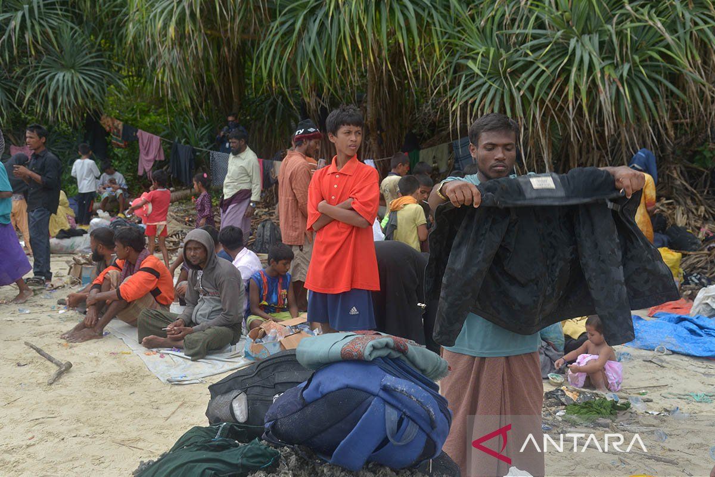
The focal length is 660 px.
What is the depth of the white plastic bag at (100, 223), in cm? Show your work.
Edges: (88, 229), (110, 222)
True size: about 31.7 cm
Apparent size = sqrt((110 - 88)^2 + (229 - 222)^2) = 23 px
Depth = focal length * true size / apparent size = 660 * 31.7 / 23 = 909.7 cm
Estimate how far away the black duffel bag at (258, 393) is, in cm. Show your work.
Edges: (208, 420), (311, 371)
True size: about 37.9 cm
Apparent size = sqrt((311 - 208)^2 + (420 - 371)^2) = 114 px
Depth = focal length * true size / apparent size = 660 * 37.9 / 114 = 219.4 cm
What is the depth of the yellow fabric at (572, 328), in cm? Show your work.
Edges: (562, 327), (585, 327)
True size: about 18.7 cm
Apparent size = 585 - 562 = 23 px
Depth = focal length * true size / apparent size = 660 * 18.7 / 23 = 536.6 cm
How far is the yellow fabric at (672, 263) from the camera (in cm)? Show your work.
Edges: (661, 247), (681, 282)
True size: about 41.7 cm
Apparent size = sqrt((681 - 661)^2 + (282 - 247)^2) = 40 px
Depth = focal length * true size / apparent size = 660 * 41.7 / 40 = 688.1 cm
